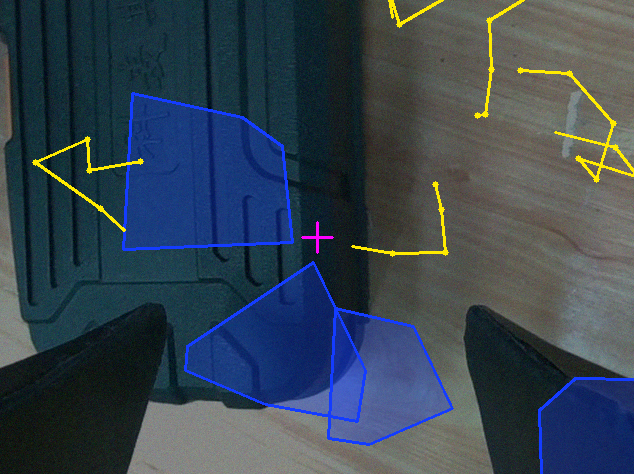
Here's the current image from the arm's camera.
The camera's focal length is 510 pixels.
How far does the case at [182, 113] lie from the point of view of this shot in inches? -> 7.1 in
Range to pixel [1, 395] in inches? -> 3.3 in
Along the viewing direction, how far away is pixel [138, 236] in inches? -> 7.3 in
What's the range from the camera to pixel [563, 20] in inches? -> 7.9 in
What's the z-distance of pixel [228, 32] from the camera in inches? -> 6.9 in
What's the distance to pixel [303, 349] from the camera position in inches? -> 6.5 in
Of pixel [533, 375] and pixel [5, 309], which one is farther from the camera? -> pixel [5, 309]
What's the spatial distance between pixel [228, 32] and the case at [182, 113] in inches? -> 1.3 in
